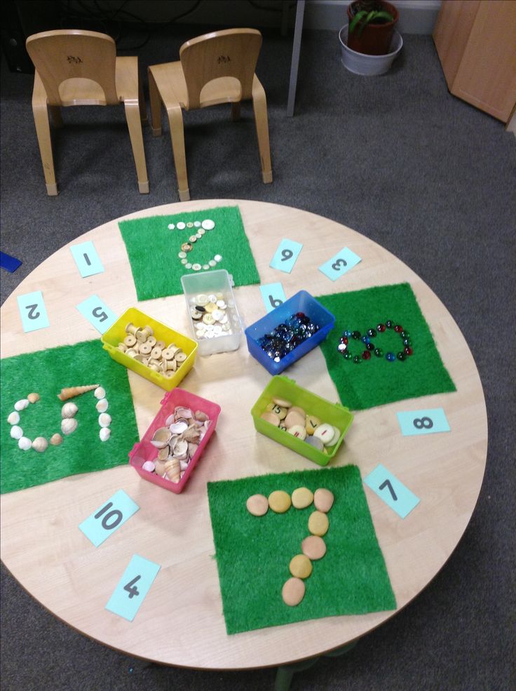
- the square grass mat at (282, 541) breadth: 0.3 meters
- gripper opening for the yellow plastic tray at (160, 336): 0.1 meters
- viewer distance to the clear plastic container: 1.8 meters
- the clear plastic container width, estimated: 0.1 meters
